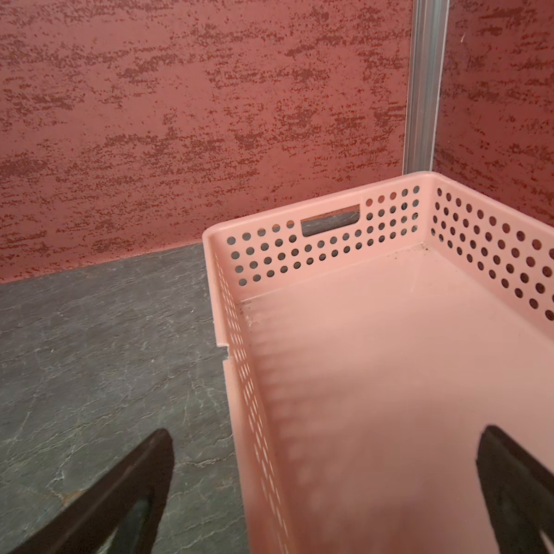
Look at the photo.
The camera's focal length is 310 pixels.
- what is distance of the pink perforated basket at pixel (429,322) to the camera
Give it in millimeters. Number only.
= 282
- I need to center on the pink perforated basket. Shift left or right?
= right
